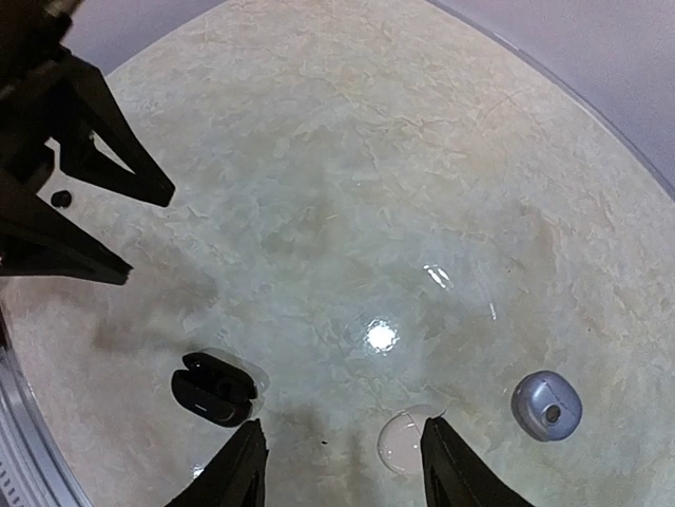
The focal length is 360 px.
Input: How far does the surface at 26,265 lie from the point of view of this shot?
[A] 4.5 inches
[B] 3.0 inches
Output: [A]
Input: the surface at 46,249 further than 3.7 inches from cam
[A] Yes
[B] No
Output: [A]
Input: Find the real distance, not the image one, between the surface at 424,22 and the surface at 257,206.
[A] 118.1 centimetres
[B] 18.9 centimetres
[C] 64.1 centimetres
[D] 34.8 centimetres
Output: [D]
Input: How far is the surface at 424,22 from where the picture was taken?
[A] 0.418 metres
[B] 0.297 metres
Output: [A]
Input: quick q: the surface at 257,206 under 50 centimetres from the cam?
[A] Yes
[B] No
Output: [A]
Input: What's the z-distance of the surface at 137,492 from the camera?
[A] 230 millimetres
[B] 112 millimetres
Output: [A]
